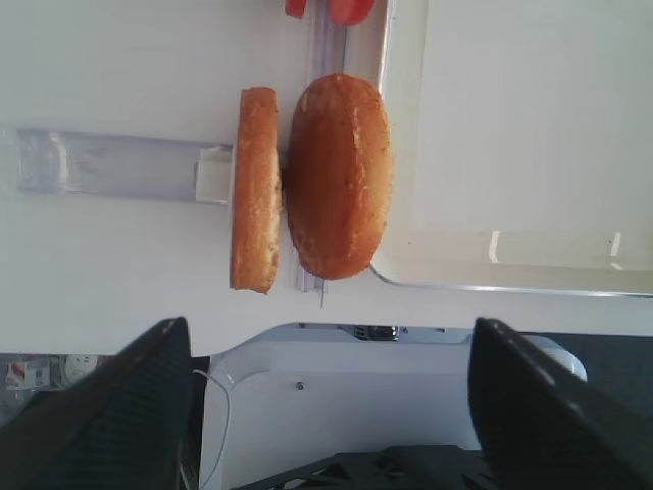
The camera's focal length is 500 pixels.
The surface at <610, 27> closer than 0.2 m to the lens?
No
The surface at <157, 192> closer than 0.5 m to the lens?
Yes
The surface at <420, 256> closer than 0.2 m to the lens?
No
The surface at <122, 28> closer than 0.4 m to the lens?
Yes
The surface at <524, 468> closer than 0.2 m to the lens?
Yes
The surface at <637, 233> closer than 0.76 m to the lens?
Yes
